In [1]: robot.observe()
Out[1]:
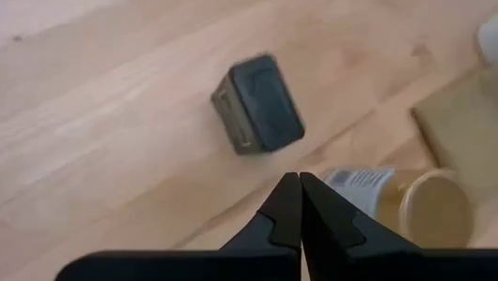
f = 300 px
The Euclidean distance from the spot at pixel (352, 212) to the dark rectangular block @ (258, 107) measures 12 cm.
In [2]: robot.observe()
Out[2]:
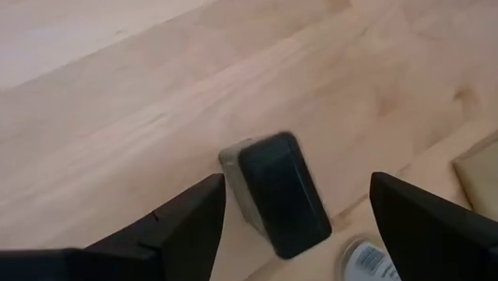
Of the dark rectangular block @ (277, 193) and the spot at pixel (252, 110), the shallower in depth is the dark rectangular block @ (277, 193).
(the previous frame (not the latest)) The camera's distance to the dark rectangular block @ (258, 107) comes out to 18 cm.
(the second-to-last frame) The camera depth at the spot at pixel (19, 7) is 22 cm.
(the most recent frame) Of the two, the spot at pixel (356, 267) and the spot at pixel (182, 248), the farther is the spot at pixel (356, 267).
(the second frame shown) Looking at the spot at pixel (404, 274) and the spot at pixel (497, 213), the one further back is the spot at pixel (497, 213).
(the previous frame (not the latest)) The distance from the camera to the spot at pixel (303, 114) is 28 cm.
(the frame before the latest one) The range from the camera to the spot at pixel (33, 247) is 22 cm.
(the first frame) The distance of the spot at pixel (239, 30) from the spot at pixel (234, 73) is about 10 cm.
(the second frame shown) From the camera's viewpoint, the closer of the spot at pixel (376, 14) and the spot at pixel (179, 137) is the spot at pixel (179, 137).
